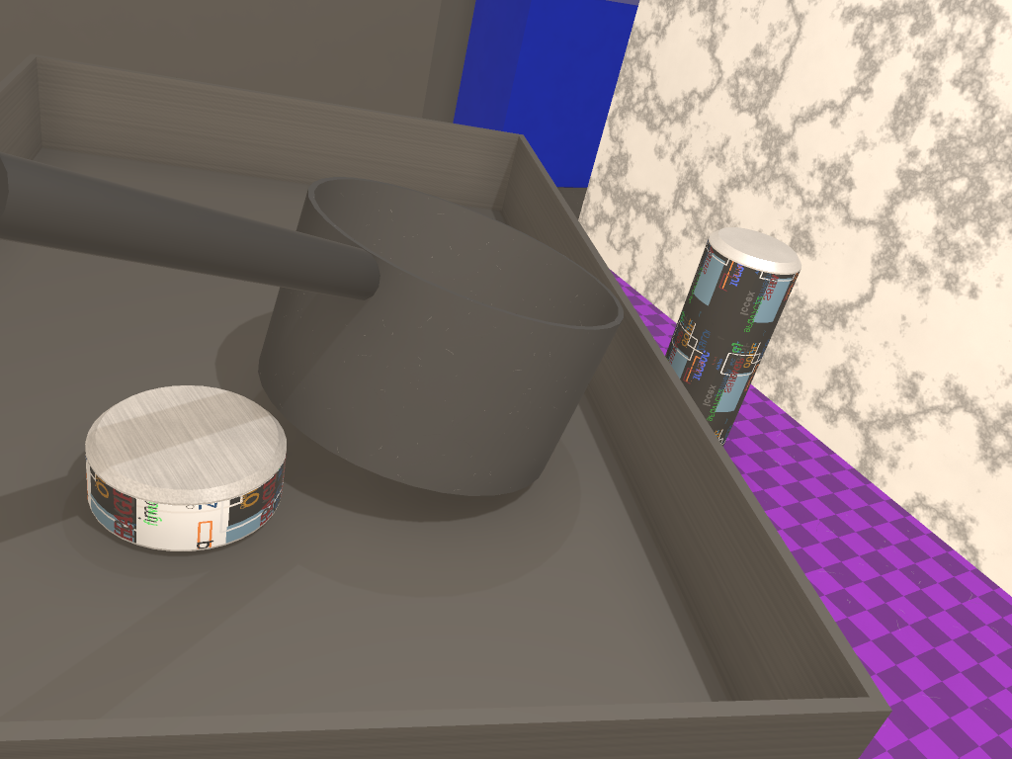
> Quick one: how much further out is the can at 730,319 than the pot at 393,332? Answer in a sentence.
Depth difference is 104 mm.
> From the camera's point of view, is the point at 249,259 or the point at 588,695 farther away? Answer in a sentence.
I think the point at 588,695.
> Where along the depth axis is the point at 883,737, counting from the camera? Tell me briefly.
Close to 375 mm.
